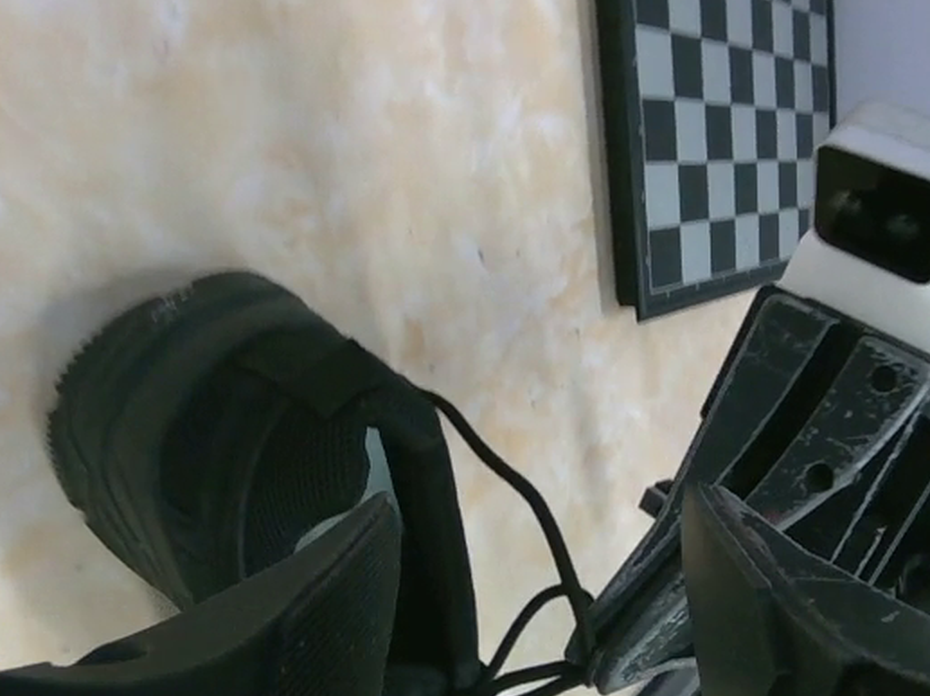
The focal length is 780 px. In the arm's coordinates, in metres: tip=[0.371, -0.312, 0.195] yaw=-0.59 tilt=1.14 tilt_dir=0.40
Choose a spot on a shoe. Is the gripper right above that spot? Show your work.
Shoe: pixel (238, 425)
Going straight down, the gripper lands at: (158, 456)
Offset right in the image ≈ -0.018 m (measured parallel to the ground, though from here the point appears right of the landing spot)
Offset up in the image ≈ 0.014 m
Image right, in the arm's axes = (cos(yaw), sin(yaw)) = (cos(-0.59), sin(-0.59)) = (0.831, -0.556)
Image up, in the arm's axes = (-sin(yaw), cos(yaw)) = (0.556, 0.831)
Move = offset right · image right + offset up · image up = -0.018 · (0.831, -0.556) + 0.014 · (0.556, 0.831) = (-0.007, 0.022) m
Goal = tip + move = (0.371, -0.312) + (-0.007, 0.022) = (0.364, -0.290) m
Distance to move = √((-0.007)² + 0.022²) = 0.023 m
Lined up (within 0.02 m)? 0.023 ≥ 0.02, so no
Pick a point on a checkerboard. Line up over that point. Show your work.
Checkerboard: pixel (715, 47)
Going straight down, the gripper lands at: (158, 456)
Offset right in the image ≈ 0.322 m
Offset up in the image ≈ 0.238 m
Image right, in the arm's axes = (cos(yaw), sin(yaw)) = (cos(-0.59), sin(-0.59)) = (0.831, -0.556)
Image up, in the arm's axes = (-sin(yaw), cos(yaw)) = (0.556, 0.831)
Move = offset right · image right + offset up · image up = 0.322 · (0.831, -0.556) + 0.238 · (0.556, 0.831) = (0.400, 0.019) m
Goal = tip + move = (0.371, -0.312) + (0.400, 0.019) = (0.771, -0.293) m
Distance to move = √(0.400² + 0.019²) = 0.400 m
Lined up already (within 0.02 m)? 0.400 ≥ 0.02, so no
